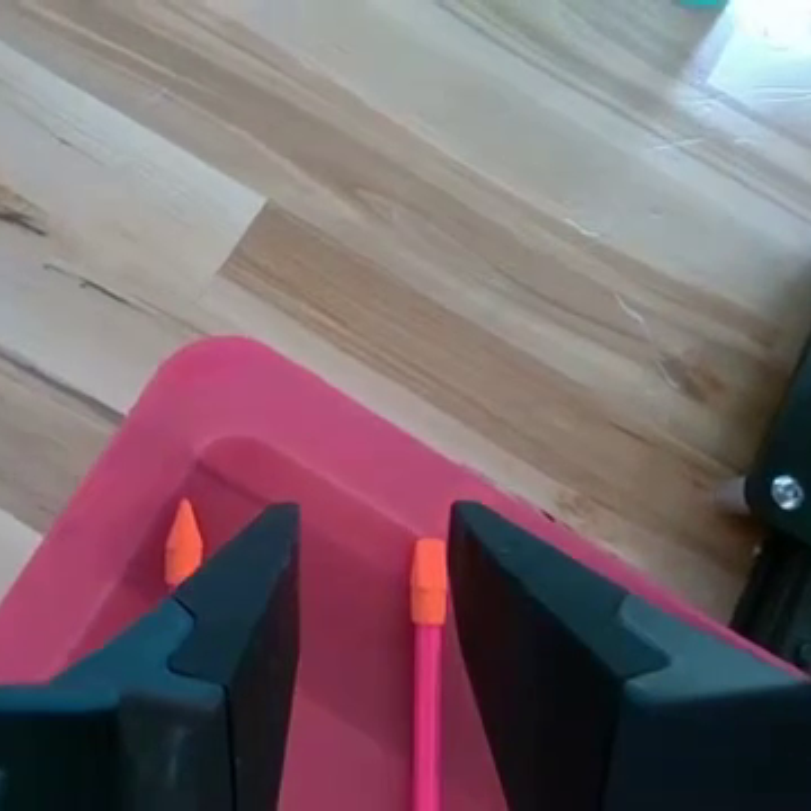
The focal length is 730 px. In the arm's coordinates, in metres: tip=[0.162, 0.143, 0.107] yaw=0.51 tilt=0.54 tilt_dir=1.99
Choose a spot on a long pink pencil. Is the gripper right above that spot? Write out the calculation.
Long pink pencil: pixel (429, 553)
Where the gripper would land: (329, 533)
Offset right in the picture ~ 0.030 m
Offset up in the picture ~ -0.005 m
Picture right, in the arm's axes = (cos(yaw), sin(yaw)) = (cos(0.51), sin(0.51)) = (0.873, 0.488)
Picture up, in the arm's axes = (-sin(yaw), cos(yaw)) = (-0.488, 0.873)
Move = offset right * picture right + offset up * picture up = 0.030 * (0.873, 0.488) + (-0.005) * (-0.488, 0.873) = (0.029, 0.010) m
Goal = tip + move = (0.162, 0.143) + (0.029, 0.010) = (0.191, 0.153) m
Distance to move = sqrt(0.029**2 + 0.010**2) = 0.031 m
Lined up (within 0.02 m)? 0.031 >= 0.02, so no
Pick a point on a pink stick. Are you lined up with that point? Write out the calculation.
Pink stick: pixel (429, 631)
Where the gripper would land: (329, 533)
Offset right in the picture ~ 0.030 m
Offset up in the picture ~ -0.030 m
Picture right, in the arm's axes = (cos(yaw), sin(yaw)) = (cos(0.51), sin(0.51)) = (0.873, 0.488)
Picture up, in the arm's axes = (-sin(yaw), cos(yaw)) = (-0.488, 0.873)
Move = offset right * picture right + offset up * picture up = 0.030 * (0.873, 0.488) + (-0.030) * (-0.488, 0.873) = (0.041, -0.012) m
Goal = tip + move = (0.162, 0.143) + (0.041, -0.012) = (0.203, 0.131) m
Distance to move = sqrt(0.041**2 + (-0.012)**2) = 0.043 m
Lined up (within 0.02 m)? 0.043 >= 0.02, so no
